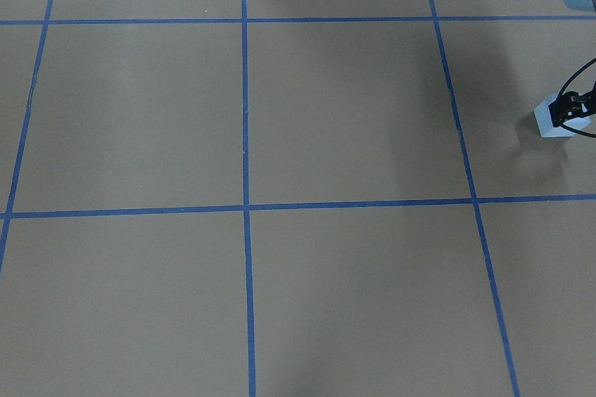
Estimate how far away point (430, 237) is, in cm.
82.9
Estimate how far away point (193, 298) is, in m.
0.77
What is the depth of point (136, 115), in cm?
89.9
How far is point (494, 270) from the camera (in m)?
0.81
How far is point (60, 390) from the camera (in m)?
0.71
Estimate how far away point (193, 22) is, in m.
0.99
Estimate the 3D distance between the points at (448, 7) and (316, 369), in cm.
76.6
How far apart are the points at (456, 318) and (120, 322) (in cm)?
52.8
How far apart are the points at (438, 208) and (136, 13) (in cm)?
70.4
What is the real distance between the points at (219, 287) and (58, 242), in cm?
27.5
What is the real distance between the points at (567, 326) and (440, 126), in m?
0.39
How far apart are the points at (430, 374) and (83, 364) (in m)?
0.52
